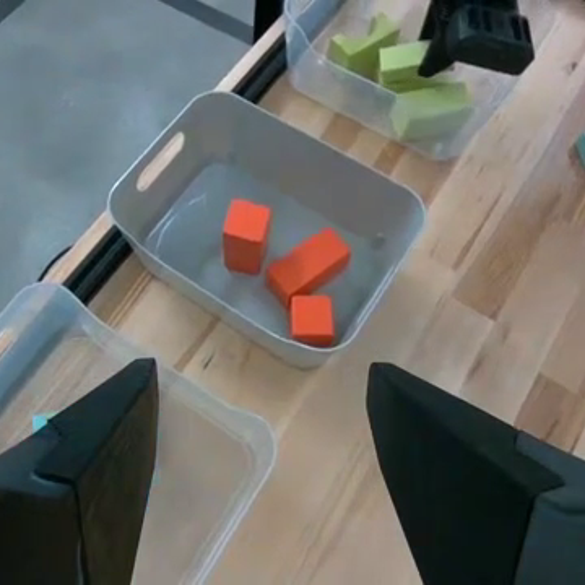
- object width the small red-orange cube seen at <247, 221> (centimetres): 3.2
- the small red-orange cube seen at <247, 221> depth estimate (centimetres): 37.6
